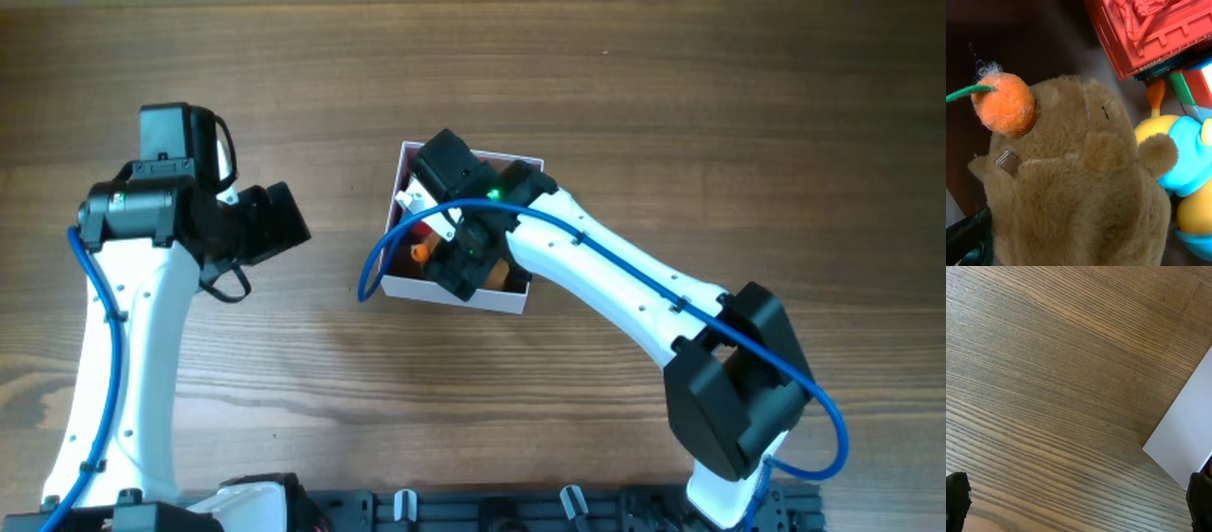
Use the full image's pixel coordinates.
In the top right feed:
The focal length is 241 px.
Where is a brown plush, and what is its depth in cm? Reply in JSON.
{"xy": [1079, 184], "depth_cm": 8.2}
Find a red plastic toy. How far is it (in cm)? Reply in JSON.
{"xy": [1155, 30], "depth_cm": 10.0}
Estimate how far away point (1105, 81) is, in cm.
16.9
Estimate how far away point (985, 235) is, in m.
0.086
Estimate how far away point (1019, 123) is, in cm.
8.1
